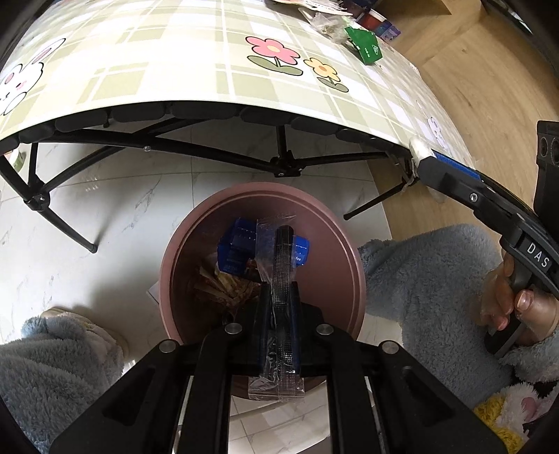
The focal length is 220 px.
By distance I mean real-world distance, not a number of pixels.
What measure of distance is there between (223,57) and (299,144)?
0.73 m

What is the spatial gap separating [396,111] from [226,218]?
23.9 centimetres

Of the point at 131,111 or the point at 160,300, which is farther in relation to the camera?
the point at 160,300

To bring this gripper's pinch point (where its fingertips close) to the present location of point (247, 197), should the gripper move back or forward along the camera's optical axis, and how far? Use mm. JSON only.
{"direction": "forward", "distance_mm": 127}

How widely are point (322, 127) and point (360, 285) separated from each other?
0.24 metres

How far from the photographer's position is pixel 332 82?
122mm

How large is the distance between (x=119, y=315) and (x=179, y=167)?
43.5 centimetres

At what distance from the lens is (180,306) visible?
0.699 feet

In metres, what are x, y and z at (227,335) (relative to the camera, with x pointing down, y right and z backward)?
(0.040, -0.019, -0.074)

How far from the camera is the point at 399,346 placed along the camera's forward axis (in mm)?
63

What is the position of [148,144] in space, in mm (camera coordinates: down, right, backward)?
(-84, -123, -166)

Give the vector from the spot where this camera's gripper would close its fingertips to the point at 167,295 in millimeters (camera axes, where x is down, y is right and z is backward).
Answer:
(25, -103, -46)

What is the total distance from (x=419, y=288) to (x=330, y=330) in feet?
0.88

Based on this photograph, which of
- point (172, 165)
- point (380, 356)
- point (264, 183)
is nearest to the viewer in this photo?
point (380, 356)

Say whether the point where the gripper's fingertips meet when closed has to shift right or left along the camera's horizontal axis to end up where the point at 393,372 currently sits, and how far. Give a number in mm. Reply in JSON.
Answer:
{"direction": "right", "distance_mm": 38}

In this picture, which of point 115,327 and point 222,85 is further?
point 115,327

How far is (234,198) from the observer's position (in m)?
0.24

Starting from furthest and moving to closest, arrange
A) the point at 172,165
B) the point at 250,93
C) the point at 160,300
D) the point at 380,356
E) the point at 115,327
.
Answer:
1. the point at 172,165
2. the point at 115,327
3. the point at 160,300
4. the point at 250,93
5. the point at 380,356

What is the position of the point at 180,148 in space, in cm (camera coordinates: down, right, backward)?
(-8.7, -10.2, -19.5)

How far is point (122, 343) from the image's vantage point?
357mm

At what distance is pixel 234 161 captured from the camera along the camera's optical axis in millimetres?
249

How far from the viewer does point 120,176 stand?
0.47m

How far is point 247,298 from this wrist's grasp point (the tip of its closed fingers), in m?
0.31

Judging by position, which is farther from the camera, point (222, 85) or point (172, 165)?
point (172, 165)

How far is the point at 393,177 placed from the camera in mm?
825

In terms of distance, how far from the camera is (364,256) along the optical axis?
0.42 meters

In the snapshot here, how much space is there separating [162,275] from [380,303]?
35.1cm
